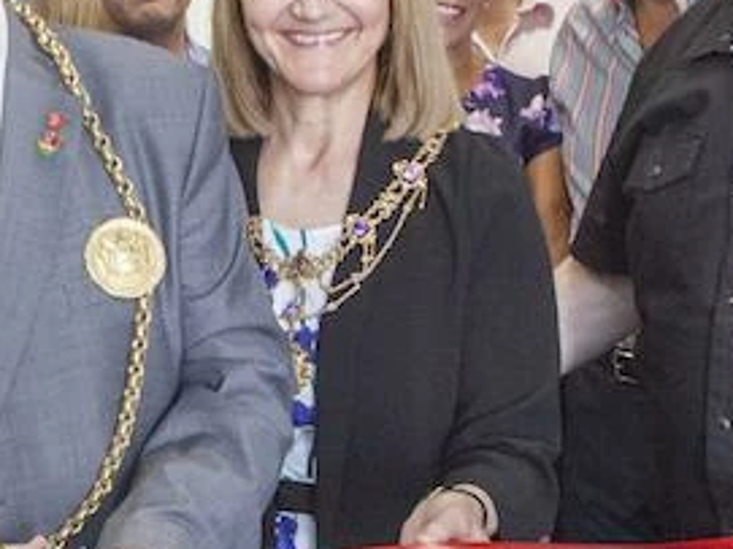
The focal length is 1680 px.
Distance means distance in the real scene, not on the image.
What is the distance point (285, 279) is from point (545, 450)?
39 cm

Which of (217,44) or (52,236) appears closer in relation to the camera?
(52,236)

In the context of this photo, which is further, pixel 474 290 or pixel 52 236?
pixel 474 290

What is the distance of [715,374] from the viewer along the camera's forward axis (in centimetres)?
224

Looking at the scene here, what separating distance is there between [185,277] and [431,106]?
56 centimetres

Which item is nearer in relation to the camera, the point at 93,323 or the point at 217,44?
the point at 93,323

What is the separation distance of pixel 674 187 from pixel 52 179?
90 centimetres

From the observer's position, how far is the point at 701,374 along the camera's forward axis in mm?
2271

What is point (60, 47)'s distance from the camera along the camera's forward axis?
1879 mm

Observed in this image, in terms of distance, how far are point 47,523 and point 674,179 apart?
1.00 m

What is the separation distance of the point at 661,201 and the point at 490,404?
376 millimetres

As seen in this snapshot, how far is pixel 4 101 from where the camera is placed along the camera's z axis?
71.1 inches

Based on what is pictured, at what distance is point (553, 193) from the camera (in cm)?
356

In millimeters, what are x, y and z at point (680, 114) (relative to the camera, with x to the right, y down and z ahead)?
(408, -214, 2361)

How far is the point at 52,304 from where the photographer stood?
175 cm

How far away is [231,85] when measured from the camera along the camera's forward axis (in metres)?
2.35

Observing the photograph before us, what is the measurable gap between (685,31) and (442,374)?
67cm

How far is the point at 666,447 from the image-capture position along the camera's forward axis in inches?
94.4

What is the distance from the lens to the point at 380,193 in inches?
88.0

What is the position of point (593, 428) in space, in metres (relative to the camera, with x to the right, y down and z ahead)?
(0.44, 0.31, 3.53)

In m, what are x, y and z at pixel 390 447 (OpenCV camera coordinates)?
(0.03, 0.22, 2.17)
